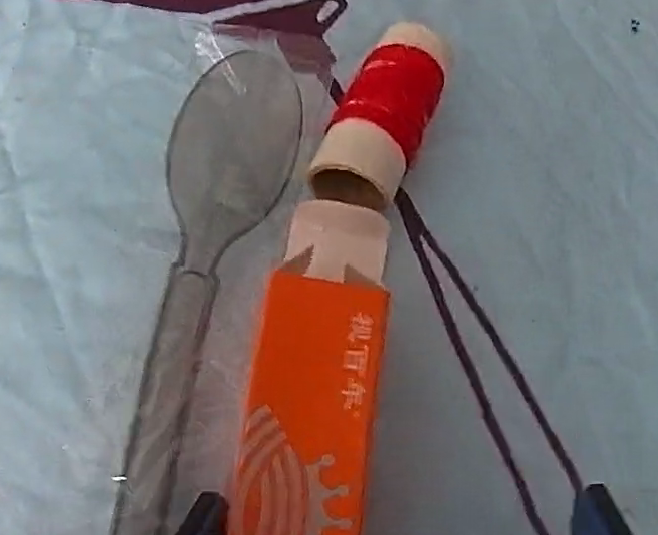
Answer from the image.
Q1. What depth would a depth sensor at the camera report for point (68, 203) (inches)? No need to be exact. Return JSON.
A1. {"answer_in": 6}

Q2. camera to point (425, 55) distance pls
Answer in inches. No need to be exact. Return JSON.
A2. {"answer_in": 6}

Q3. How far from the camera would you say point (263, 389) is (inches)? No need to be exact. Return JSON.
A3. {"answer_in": 4}

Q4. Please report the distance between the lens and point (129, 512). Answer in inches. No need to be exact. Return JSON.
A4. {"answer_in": 5}

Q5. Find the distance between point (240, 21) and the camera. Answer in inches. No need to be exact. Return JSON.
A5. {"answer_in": 7}

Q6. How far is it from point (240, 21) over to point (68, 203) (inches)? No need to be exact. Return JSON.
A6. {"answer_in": 3}

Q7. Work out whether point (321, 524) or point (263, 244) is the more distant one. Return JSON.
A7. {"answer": "point (263, 244)"}

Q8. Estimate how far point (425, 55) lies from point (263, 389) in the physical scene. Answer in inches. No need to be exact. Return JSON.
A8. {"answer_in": 4}

